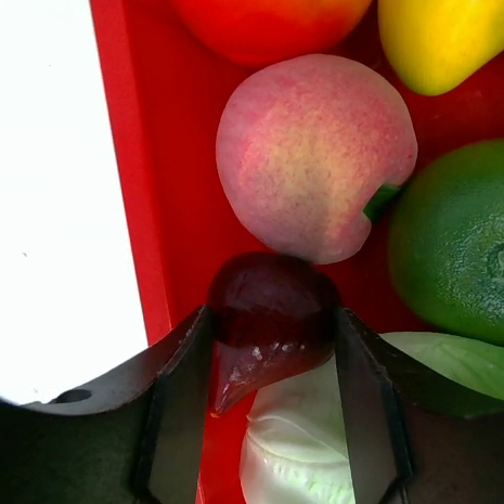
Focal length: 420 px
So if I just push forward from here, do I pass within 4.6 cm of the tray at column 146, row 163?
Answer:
No.
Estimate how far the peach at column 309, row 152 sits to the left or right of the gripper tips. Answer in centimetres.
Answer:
Laterally, the peach at column 309, row 152 lies away from the gripper tips by 1.0 cm right.
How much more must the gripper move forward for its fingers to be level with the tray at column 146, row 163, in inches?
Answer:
The approach depth from the fingertips to the tray at column 146, row 163 is about 1.3 in.
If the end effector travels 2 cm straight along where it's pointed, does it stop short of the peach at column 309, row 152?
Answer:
Yes.
